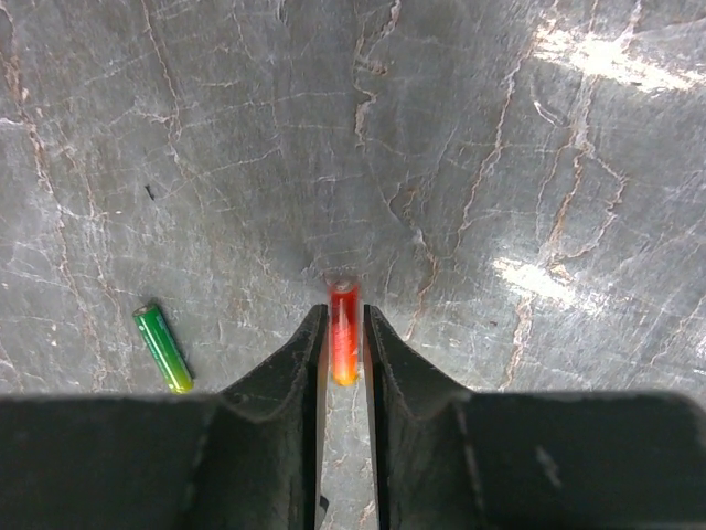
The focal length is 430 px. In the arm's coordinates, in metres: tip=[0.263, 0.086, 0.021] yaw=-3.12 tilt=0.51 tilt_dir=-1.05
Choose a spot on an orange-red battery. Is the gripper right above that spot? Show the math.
Orange-red battery: at (344, 292)
Where the gripper would land: (350, 306)
Error right in the image ≈ -0.003 m
Error up in the image ≈ 0.004 m
Image right, in the arm's axes = (cos(yaw), sin(yaw)) = (cos(-3.12), sin(-3.12)) = (-1.000, -0.022)
Image up, in the arm's axes = (-sin(yaw), cos(yaw)) = (0.022, -1.000)
Move = error right · image right + error up · image up = -0.003 · (-1.000, -0.022) + 0.004 · (0.022, -1.000) = (0.003, -0.004) m
New position = tip + move = (0.263, 0.086) + (0.003, -0.004) = (0.266, 0.082) m
Distance to move = √(0.003² + (-0.004)²) = 0.005 m
Lined up (within 0.02 m)? 0.005 < 0.02, so yes
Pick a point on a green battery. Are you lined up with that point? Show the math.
Green battery: at (148, 317)
Where the gripper would land: (350, 306)
Error right in the image ≈ -0.086 m
Error up in the image ≈ -0.015 m
Image right, in the arm's axes = (cos(yaw), sin(yaw)) = (cos(-3.12), sin(-3.12)) = (-1.000, -0.022)
Image up, in the arm's axes = (-sin(yaw), cos(yaw)) = (0.022, -1.000)
Move = error right · image right + error up · image up = -0.086 · (-1.000, -0.022) + (-0.015) · (0.022, -1.000) = (0.086, 0.017) m
New position = tip + move = (0.263, 0.086) + (0.086, 0.017) = (0.349, 0.103) m
Distance to move = √(0.086² + 0.017²) = 0.088 m
Lined up (within 0.02 m)? 0.088 ≥ 0.02, so no
